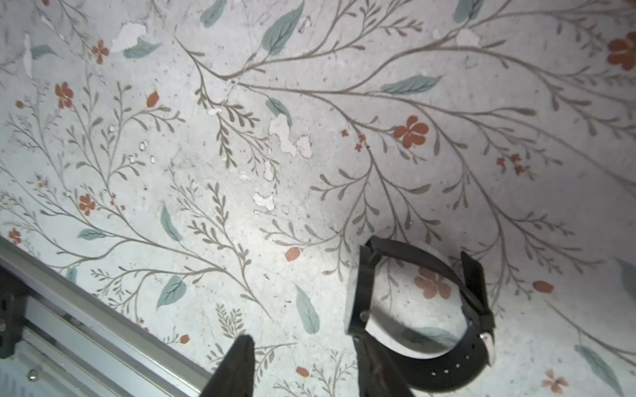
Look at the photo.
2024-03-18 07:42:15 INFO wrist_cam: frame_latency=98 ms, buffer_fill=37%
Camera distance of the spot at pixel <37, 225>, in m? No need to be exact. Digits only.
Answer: 0.22
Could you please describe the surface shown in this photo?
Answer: A pale, floral-patterned surface with worn patches
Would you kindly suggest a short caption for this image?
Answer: Dark strap resting near a gripper
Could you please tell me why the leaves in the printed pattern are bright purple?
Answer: The leaves in the pattern aren't bright purple; they are a muted grey-green.
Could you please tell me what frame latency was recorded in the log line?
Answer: The recorded frame latency was 98 ms.
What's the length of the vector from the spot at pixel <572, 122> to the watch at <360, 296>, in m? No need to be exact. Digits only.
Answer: 0.12
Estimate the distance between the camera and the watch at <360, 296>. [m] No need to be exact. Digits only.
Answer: 0.12
